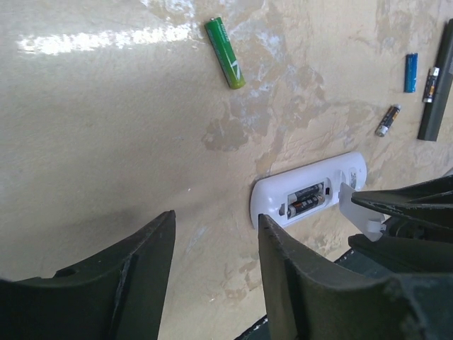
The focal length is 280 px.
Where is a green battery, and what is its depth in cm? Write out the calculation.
Position in the image: (214, 27)
Edges: (211, 19), (239, 88)
Size in the image = sqrt((239 - 211)^2 + (88 - 19)^2) = 74 px
Actual size ≈ 4.3 cm
Depth = focal length * actual size / size in the image = 280 * 4.3 / 74 = 16.3 cm
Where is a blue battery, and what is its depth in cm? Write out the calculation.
Position in the image: (411, 58)
Edges: (410, 92), (412, 53)
Size in the image = sqrt((412 - 410)^2 + (92 - 53)^2) = 39 px
Actual size ≈ 4.2 cm
Depth = focal length * actual size / size in the image = 280 * 4.2 / 39 = 30.2 cm
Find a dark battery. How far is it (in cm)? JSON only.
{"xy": [299, 207], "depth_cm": 22.6}
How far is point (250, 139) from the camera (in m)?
0.21
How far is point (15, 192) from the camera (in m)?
0.13
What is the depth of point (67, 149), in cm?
13.9
